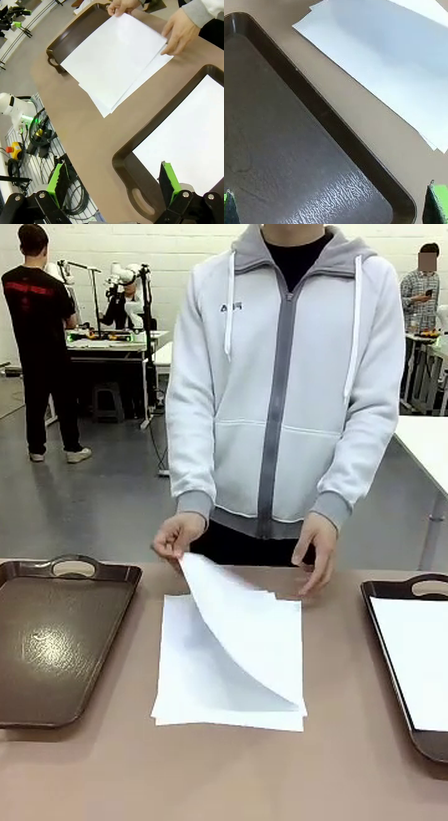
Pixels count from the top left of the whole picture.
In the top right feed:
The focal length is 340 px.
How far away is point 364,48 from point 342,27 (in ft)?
0.161

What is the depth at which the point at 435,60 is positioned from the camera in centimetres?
52.6

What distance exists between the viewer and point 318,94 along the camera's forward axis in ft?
1.438

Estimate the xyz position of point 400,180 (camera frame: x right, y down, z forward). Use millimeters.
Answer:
(86, 91, 442)

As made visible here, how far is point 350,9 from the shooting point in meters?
0.540

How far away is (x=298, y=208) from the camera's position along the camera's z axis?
40.4 cm

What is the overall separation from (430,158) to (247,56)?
29.9cm

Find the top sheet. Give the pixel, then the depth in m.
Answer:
[397,19], 0.547 m

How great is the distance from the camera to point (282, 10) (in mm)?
519

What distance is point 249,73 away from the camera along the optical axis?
0.464 metres

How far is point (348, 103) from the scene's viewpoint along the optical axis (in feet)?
1.556

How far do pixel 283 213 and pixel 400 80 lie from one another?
25.5 cm

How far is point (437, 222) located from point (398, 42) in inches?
17.34

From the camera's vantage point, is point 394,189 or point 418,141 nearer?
point 394,189

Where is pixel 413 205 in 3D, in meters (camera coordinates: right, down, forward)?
(0.096, 0.116, 0.403)

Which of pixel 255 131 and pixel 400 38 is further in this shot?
pixel 400 38

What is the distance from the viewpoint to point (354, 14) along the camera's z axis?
0.537 metres
